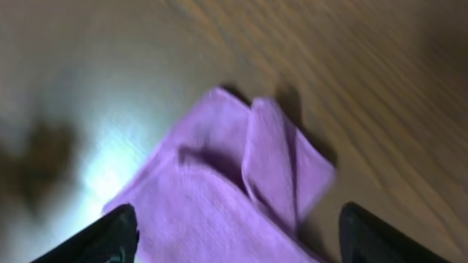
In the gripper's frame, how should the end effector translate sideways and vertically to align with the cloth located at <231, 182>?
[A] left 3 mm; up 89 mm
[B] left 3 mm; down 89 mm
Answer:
B
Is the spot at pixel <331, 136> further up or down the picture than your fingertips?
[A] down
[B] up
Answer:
B
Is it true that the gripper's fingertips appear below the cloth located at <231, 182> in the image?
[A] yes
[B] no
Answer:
A
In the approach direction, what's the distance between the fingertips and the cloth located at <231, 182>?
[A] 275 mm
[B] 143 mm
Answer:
B
